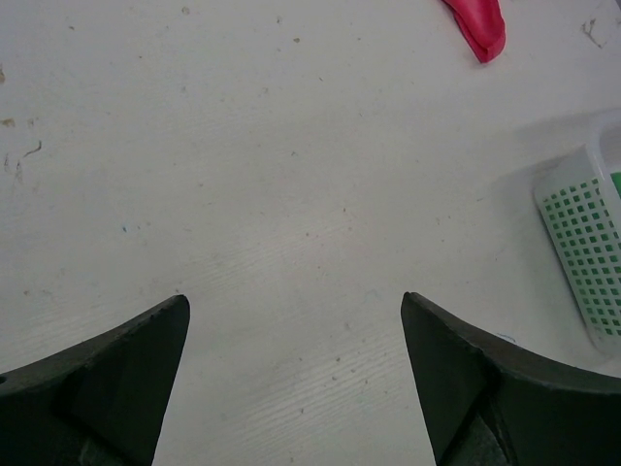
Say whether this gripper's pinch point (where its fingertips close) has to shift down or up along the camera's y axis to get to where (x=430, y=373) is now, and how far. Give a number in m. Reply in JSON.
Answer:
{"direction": "down", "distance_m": 0.017}

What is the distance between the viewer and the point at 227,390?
0.292 m

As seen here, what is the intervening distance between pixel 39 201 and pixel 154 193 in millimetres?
81

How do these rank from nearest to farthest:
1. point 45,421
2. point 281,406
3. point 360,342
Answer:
point 45,421, point 281,406, point 360,342

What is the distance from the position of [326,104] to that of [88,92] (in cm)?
20.9

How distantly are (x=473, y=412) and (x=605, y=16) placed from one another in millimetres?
704

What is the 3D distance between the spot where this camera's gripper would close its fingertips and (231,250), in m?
0.180

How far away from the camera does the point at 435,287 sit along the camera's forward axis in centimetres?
36.6

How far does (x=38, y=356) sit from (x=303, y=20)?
37.8 centimetres

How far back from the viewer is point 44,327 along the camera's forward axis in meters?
0.265

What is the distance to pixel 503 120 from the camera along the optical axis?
0.442 m

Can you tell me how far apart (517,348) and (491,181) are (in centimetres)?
36.8

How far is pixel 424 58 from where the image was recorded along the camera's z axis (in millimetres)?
427

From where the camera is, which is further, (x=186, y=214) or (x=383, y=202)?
(x=383, y=202)

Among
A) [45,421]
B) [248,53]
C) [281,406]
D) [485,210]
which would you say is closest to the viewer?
[45,421]

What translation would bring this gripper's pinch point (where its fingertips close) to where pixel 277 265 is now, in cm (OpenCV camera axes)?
(-2.5, 0.1, 17.7)

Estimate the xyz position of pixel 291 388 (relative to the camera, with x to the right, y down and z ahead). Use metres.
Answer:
(-0.021, 0.124, 0.306)

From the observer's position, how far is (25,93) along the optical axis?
295 millimetres

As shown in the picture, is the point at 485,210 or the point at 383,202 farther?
the point at 485,210

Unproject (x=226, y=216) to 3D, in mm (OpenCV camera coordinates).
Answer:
(-77, -16, 321)

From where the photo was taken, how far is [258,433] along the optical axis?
11.48 inches

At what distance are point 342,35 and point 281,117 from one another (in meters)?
0.125

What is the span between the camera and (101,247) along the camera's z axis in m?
0.287

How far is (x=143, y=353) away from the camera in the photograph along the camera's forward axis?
0.106 meters

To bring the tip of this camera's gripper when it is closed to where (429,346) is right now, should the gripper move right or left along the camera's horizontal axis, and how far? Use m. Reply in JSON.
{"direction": "right", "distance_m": 0.043}

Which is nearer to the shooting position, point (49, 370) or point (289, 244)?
point (49, 370)

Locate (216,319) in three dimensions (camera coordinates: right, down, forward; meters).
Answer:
(-0.080, 0.067, 0.301)
